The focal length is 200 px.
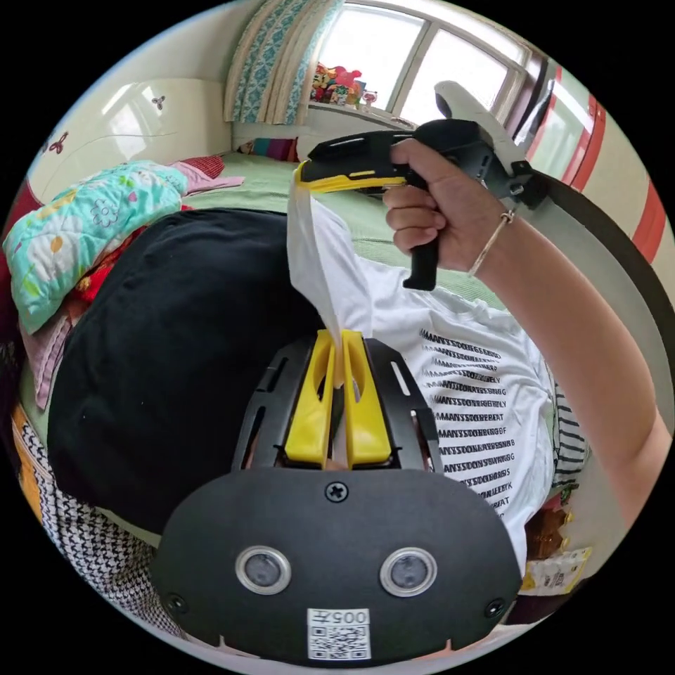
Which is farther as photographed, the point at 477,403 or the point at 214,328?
the point at 477,403

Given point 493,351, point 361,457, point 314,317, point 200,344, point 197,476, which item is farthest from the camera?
point 493,351

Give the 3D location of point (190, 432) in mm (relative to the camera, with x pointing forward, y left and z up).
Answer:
(120, 117, -71)

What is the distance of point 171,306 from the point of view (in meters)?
0.146

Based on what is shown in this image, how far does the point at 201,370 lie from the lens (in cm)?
14.2

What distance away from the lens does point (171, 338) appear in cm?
13.7

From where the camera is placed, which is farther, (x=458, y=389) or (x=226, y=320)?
(x=458, y=389)

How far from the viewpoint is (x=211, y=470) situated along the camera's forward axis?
0.377 ft

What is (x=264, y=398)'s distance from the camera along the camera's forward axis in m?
0.079

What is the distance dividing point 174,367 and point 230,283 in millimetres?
99

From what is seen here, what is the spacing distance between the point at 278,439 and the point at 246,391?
104 millimetres

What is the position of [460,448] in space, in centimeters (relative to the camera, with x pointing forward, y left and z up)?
(27.6, -21.0, -18.4)

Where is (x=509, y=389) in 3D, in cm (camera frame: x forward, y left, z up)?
(37.6, -42.1, -11.8)

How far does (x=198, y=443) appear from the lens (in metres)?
0.119

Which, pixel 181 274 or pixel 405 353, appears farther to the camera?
pixel 405 353

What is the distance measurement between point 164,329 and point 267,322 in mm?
100

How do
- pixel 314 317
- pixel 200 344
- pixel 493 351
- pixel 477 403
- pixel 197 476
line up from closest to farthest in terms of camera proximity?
pixel 197 476
pixel 200 344
pixel 314 317
pixel 477 403
pixel 493 351

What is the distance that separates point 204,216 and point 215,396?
260mm

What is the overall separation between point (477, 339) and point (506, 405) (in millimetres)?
179

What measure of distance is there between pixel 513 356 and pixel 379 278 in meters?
0.450

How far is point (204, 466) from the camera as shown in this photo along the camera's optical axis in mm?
114

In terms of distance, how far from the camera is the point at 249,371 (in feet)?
0.528

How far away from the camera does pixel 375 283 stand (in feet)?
1.376
